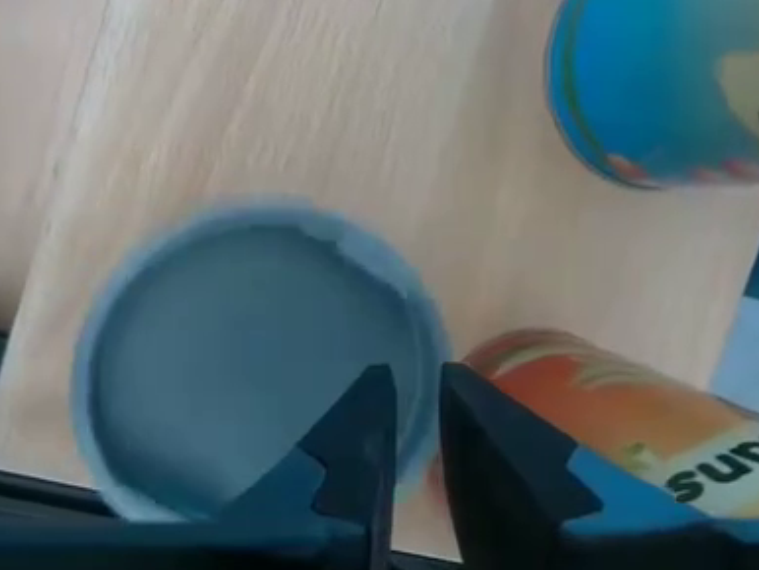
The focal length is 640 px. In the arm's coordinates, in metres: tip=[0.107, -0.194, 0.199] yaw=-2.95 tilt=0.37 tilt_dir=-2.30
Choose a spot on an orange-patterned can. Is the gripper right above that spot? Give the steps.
Orange-patterned can: at (740, 464)
Going straight down, the gripper lands at: (320, 324)
Offset right in the picture: about 0.044 m
Offset up in the picture: about -0.009 m
Picture right, in the arm's axes = (cos(yaw), sin(yaw)) = (cos(-2.95), sin(-2.95)) = (-0.982, -0.190)
Picture up, in the arm's axes = (-sin(yaw), cos(yaw)) = (0.190, -0.982)
Move = offset right * picture right + offset up * picture up = 0.044 * (-0.982, -0.190) + (-0.009) * (0.190, -0.982) = (-0.045, 0.000) m
Target = tip + move = (0.107, -0.194) + (-0.045, 0.000) = (0.062, -0.194) m
Length of the move = sqrt((-0.045)^2 + 0.000^2) = 0.045 m
Lined up (within 0.02 m)? 0.045 >= 0.02, so no
